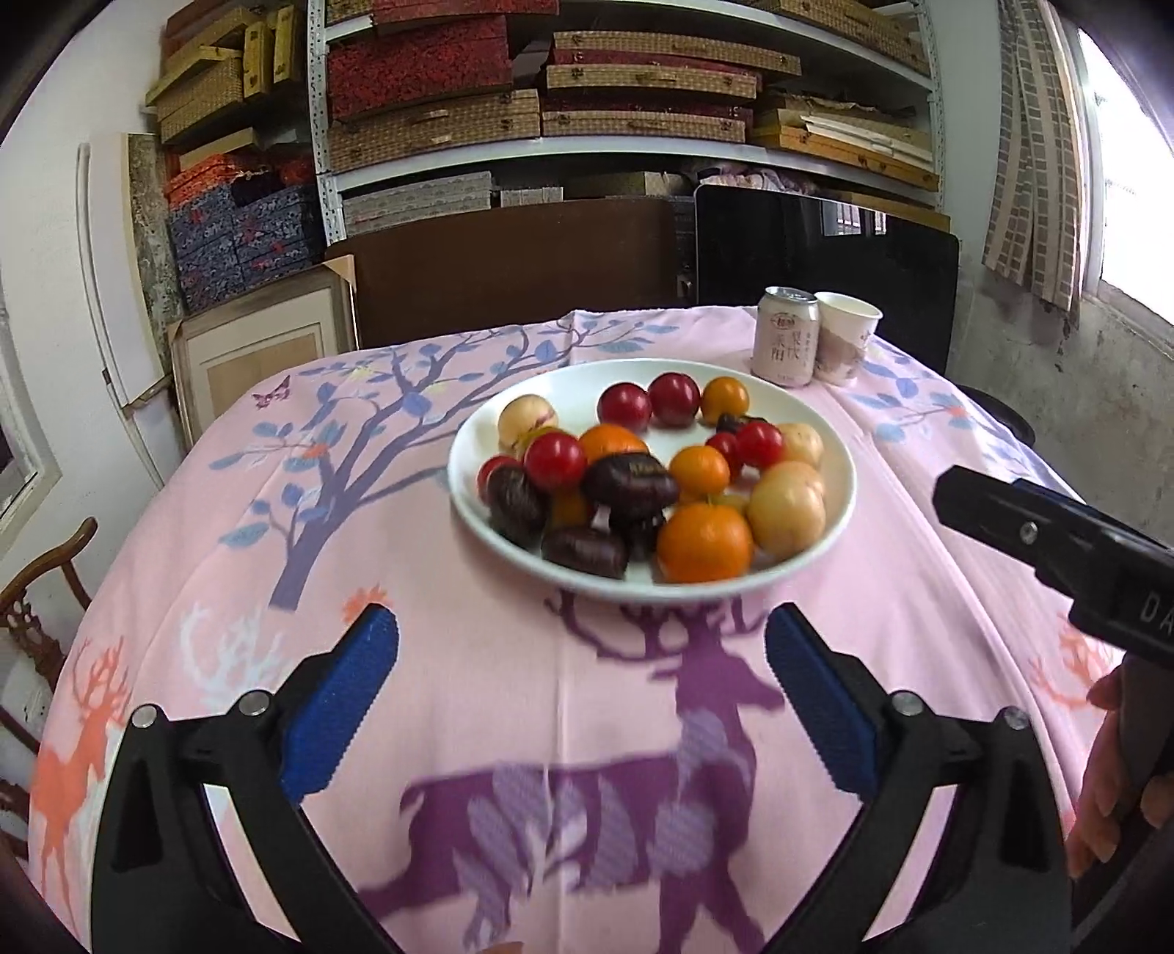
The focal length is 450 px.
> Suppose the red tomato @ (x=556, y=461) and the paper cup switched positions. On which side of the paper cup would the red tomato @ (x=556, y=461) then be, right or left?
right
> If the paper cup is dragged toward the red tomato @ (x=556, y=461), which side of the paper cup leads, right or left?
left
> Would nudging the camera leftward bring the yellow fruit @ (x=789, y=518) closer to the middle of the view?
no
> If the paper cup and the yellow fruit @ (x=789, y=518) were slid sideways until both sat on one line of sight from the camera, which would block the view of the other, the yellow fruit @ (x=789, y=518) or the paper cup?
the yellow fruit
